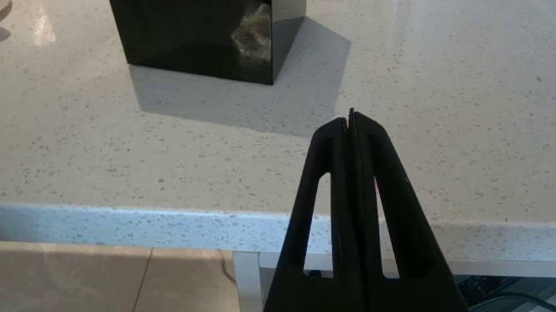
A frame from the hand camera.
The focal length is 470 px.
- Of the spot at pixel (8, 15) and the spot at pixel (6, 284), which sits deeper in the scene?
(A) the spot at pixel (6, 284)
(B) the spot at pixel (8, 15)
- (A) the spot at pixel (6, 284)
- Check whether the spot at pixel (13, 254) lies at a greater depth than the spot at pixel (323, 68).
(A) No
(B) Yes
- (B) Yes
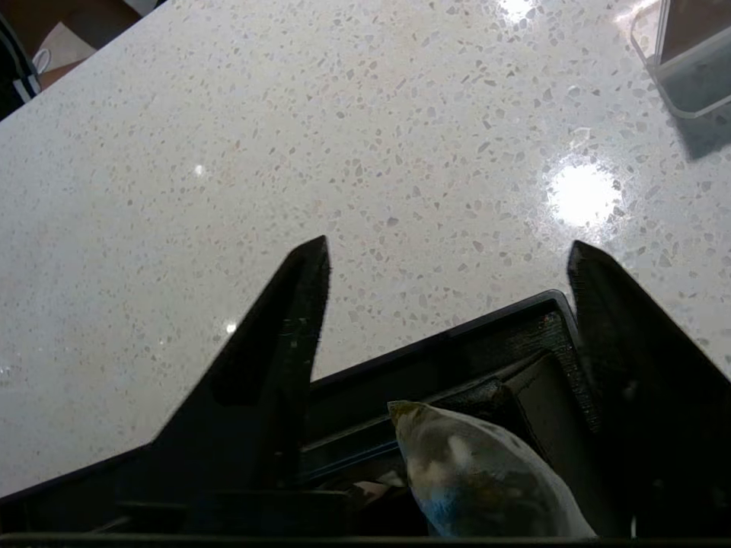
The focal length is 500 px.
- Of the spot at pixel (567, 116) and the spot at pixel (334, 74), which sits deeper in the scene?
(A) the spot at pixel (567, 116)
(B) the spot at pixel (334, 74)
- (B) the spot at pixel (334, 74)
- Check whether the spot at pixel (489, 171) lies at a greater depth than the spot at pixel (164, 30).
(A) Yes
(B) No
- (B) No
